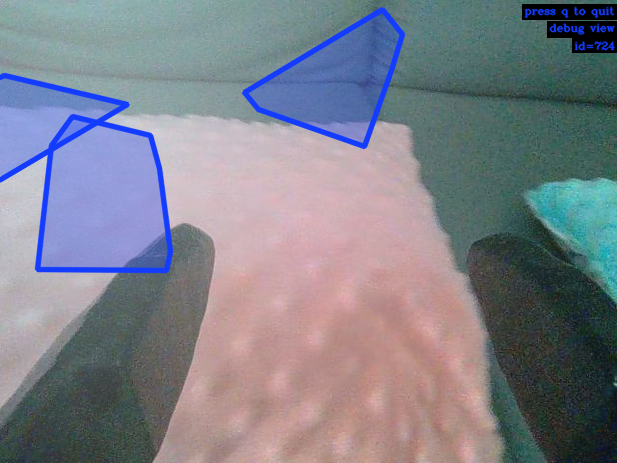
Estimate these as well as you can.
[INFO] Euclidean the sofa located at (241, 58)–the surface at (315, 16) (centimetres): 9.1
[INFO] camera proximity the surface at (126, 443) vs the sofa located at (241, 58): surface at (126, 443)
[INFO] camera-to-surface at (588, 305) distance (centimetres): 6.5
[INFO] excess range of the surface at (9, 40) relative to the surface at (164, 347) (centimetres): 29.5
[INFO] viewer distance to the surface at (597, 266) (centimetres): 26.0
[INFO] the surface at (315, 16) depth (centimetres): 41.4
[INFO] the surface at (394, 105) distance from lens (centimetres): 46.1
